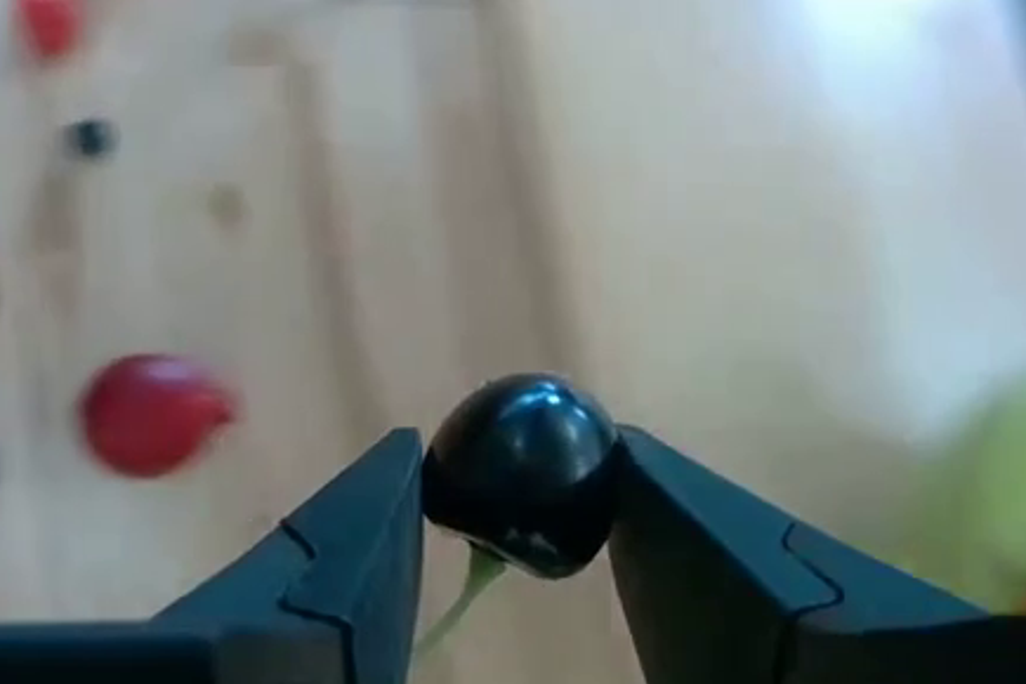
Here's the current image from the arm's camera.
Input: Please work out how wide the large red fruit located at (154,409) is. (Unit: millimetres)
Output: about 47 millimetres
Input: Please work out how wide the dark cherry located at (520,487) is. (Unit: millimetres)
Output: about 24 millimetres
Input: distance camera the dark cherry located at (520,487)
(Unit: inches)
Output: about 3.6 inches
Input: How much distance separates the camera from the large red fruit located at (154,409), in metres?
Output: about 0.275 metres
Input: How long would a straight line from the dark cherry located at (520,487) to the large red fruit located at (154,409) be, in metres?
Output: about 0.217 metres
